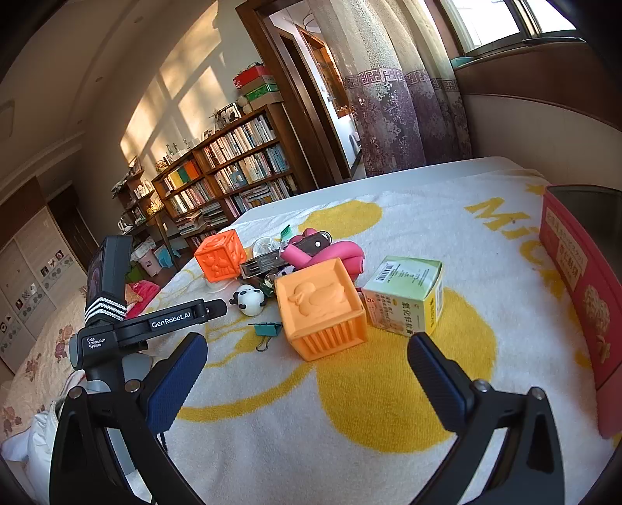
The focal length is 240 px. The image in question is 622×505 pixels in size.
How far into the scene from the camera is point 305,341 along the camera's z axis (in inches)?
6.08

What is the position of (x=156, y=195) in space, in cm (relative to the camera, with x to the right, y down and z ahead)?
(-175.2, -82.2, 232.9)

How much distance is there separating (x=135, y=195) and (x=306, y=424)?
323.2 centimetres

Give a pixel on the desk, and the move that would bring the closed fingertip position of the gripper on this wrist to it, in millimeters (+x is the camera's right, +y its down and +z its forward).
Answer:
(447, 165), offset (323, -263, 310)

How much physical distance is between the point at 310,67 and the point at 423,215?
115.58 inches

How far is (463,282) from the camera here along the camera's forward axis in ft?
0.58

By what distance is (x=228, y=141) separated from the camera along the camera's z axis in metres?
1.64

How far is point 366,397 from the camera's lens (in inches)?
5.27

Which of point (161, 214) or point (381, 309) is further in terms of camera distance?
point (161, 214)

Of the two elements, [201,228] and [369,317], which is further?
[201,228]

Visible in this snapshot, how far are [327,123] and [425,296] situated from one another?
2.82 meters

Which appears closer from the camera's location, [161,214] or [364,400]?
[364,400]

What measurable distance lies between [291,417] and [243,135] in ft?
6.10

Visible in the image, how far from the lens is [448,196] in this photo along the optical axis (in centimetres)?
31.4

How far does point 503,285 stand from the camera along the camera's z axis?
152mm

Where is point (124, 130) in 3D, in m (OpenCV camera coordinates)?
(-2.357, -1.752, 2.059)

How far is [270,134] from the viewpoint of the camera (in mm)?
1519

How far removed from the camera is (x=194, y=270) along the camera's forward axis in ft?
1.47
